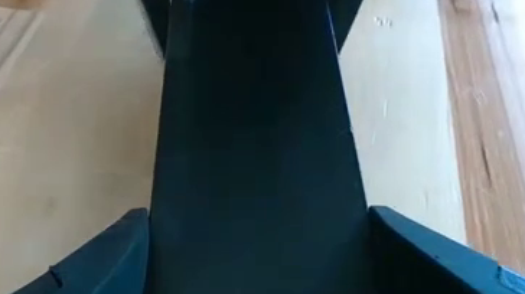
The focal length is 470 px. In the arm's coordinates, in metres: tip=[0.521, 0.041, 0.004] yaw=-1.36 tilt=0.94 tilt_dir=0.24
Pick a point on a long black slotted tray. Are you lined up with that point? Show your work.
Long black slotted tray: pixel (254, 185)
Spot straight below the gripper: (275, 233)
Offset right in the picture ≈ -0.005 m
Offset up in the picture ≈ 0.006 m
Picture right, in the arm's axes = (cos(yaw), sin(yaw)) = (cos(-1.36), sin(-1.36)) = (0.209, -0.978)
Picture up, in the arm's axes = (-sin(yaw), cos(yaw)) = (0.978, 0.209)
Move = offset right * picture right + offset up * picture up = -0.005 * (0.209, -0.978) + 0.006 * (0.978, 0.209) = (0.005, 0.006) m
New position = tip + move = (0.521, 0.041) + (0.005, 0.006) = (0.526, 0.047) m
Distance to move = sqrt(0.005^2 + 0.006^2) = 0.008 m
Lined up (within 0.02 m)? 0.008 < 0.02, so yes
